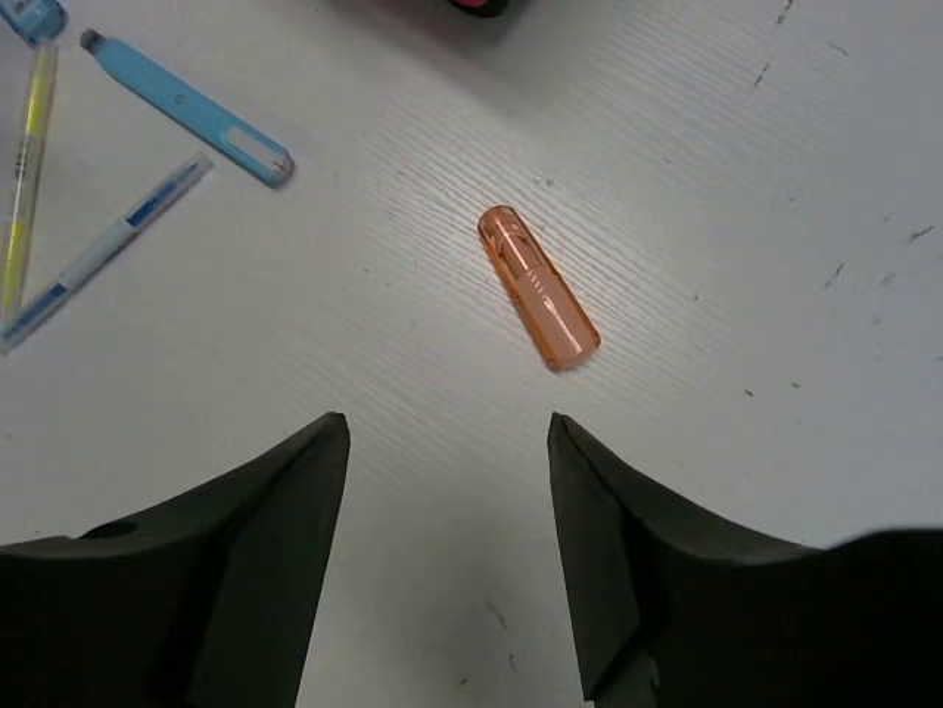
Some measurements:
Q: Identify whether the stubby orange marker @ 562,328 is left or right of the gripper in the image.
A: right
Q: left shift needed to align gripper with the yellow pen @ 44,67?
A: yes
Q: How far must the jaws travel forward to reach the level of the yellow pen @ 44,67 (cm)?
A: 24 centimeters
Q: Side of the stubby light blue marker @ 251,148 with respect to the end effector: left or right?
A: left
Q: Tell me how much farther the gripper must advance to line up with the stubby light blue marker @ 251,148. Measure in cm.
A: 18 centimeters
